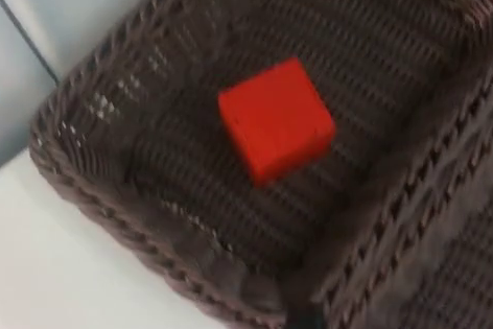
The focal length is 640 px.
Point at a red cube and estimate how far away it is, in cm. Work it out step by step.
Position in the image: (277, 118)
Edges: (256, 77), (300, 165)
Span in pixels = sqrt((300 - 256)**2 + (165 - 77)**2) = 98 px
Physical span ~ 5.9 cm
Depth = focal length * physical span / span in pixels = 640 * 5.9 / 98 = 38.5 cm
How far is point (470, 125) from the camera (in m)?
0.355
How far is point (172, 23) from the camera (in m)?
0.381
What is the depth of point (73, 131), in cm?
35.8
